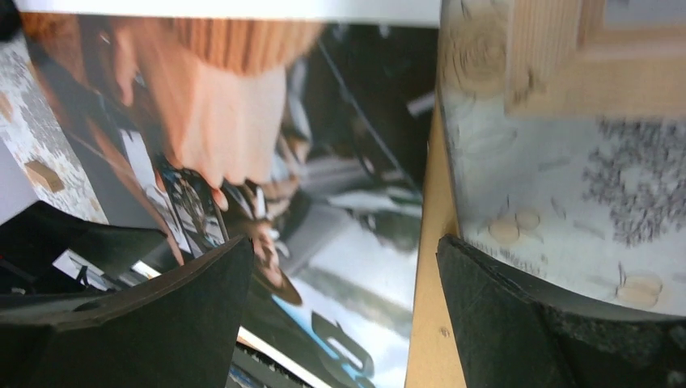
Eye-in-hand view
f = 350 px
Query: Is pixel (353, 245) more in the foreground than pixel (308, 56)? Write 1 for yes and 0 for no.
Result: 0
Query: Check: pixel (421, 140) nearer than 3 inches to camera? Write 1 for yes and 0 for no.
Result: 0
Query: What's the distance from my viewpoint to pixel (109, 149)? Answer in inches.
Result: Estimated at 12.8 inches.
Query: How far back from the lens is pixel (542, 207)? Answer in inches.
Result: The camera is 4.9 inches from pixel (542, 207).
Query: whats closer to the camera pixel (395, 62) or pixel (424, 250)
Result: Pixel (395, 62) is the nearer one.
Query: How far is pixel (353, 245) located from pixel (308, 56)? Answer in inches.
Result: Looks like 3.8 inches.
